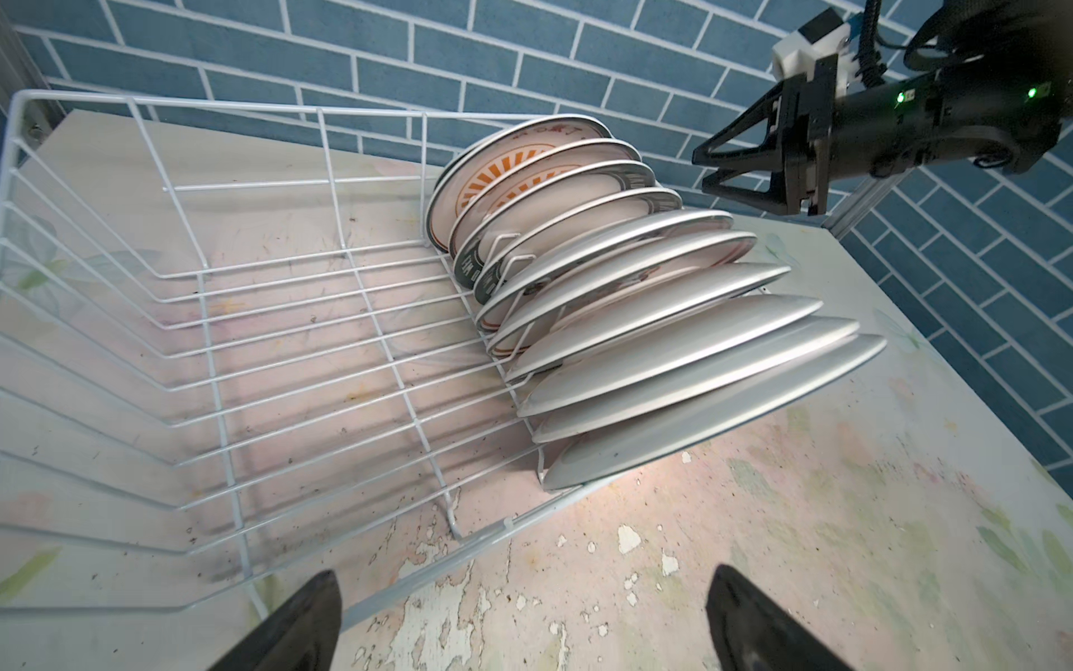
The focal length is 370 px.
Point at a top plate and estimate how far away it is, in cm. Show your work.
Pixel: (508, 147)
Edge pixels: (424, 223), (579, 115)
Size in the image = √((579 − 424)² + (223 − 115)²) = 189 px
Actual size ≈ 14.7 cm
Distance from the camera = focal length × actual size ÷ size in the image = 370 × 14.7 ÷ 189 = 28.8 cm
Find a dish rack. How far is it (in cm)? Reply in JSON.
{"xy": [255, 403], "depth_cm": 27.0}
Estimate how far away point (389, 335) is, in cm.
33.0
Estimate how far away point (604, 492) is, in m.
0.30
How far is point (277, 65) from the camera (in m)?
0.41
